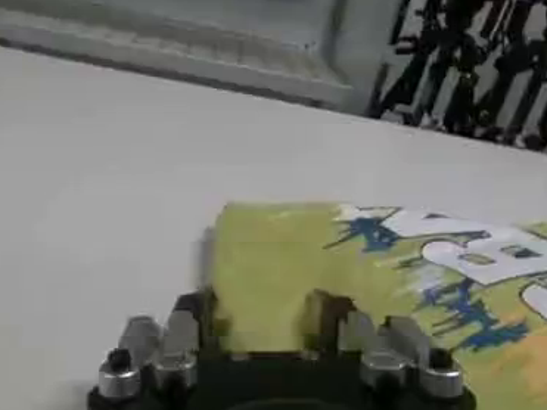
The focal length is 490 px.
Which is the far one, point (111, 179) or point (356, 93)? Tell me briefly. Answer: Probably point (356, 93).
Is point (52, 241) nearer to the camera than point (323, 182), or the other way round? Tell me briefly. Answer: Point (52, 241) is closer to the camera.
For this image, determine the depth of point (422, 257). Round it. Tell me briefly. Answer: 0.27 m or so.
Compute the depth of point (379, 276) in camera coordinates. Round it. Tell me briefly. Answer: I'd say 0.25 m.
At what distance from the camera does point (326, 185) appear? Round it. Tell me briefly. Answer: The camera is 0.39 m from point (326, 185).
Measure how far point (111, 179) and point (52, 241) are from each other. Round it. Tell me briefly. Answer: It comes to 0.08 m.
